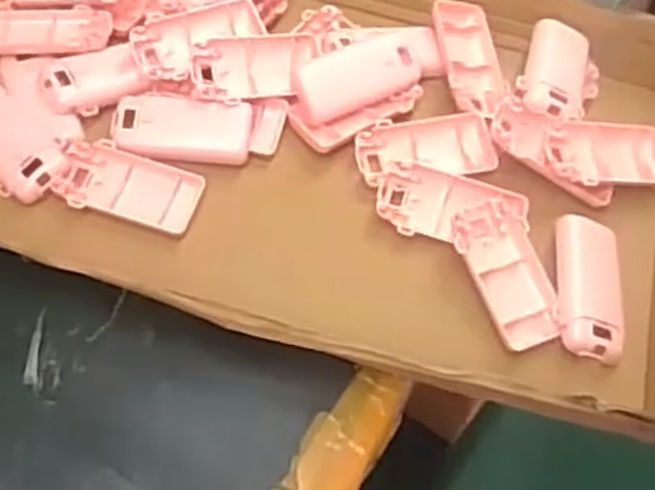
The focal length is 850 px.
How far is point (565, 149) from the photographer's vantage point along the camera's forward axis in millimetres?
590

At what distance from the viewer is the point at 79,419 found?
0.491 metres

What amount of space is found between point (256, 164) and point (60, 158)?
0.427ft

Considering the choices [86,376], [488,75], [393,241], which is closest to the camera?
[86,376]

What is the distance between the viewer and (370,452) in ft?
1.623

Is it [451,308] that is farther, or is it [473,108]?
[473,108]

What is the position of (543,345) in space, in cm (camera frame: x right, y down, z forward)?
(13.2, 6.1, 53.0)

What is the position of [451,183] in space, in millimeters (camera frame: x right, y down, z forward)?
(82, -41, 564)

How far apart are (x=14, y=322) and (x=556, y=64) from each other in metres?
0.407

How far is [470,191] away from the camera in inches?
22.10

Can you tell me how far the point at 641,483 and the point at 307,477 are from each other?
2.950 feet

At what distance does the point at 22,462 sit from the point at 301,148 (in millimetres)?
266

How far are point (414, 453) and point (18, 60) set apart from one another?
2.642 feet

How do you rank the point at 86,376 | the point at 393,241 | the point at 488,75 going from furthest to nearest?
the point at 488,75 → the point at 393,241 → the point at 86,376

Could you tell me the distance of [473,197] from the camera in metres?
0.560

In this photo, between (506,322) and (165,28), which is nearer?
(506,322)

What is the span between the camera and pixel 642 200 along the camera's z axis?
23.54 inches

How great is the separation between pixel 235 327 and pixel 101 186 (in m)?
0.145

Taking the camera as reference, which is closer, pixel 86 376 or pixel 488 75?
pixel 86 376

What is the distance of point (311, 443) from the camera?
0.488 meters

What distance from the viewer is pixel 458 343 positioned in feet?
1.732

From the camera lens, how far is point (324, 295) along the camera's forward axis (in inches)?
21.09

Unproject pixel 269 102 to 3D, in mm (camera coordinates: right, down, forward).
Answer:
(-41, -101, 597)
